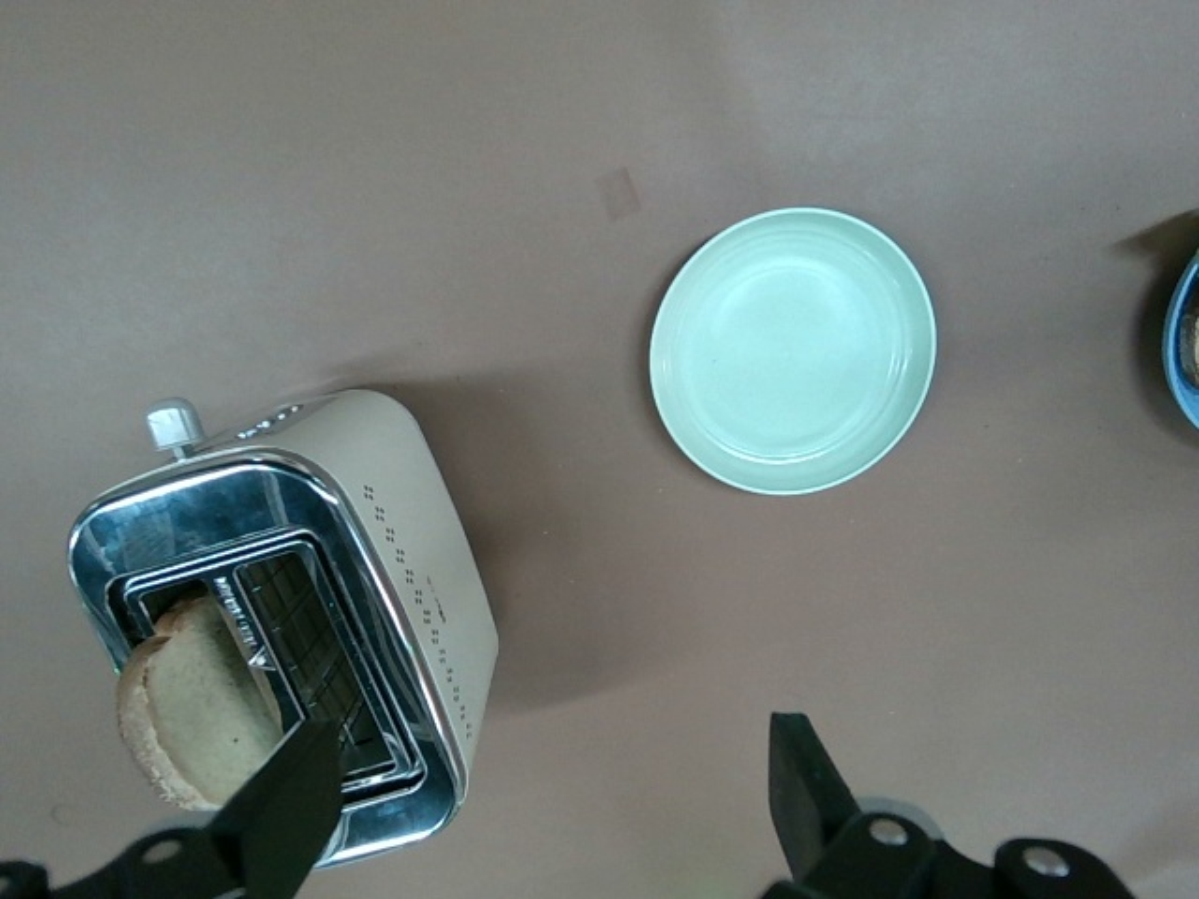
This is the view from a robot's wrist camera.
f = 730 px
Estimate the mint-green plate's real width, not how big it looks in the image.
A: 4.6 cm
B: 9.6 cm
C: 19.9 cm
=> C
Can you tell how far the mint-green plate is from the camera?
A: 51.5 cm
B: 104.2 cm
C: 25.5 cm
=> A
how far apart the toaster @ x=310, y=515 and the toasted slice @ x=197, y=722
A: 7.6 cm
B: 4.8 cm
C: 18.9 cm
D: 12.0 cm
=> D
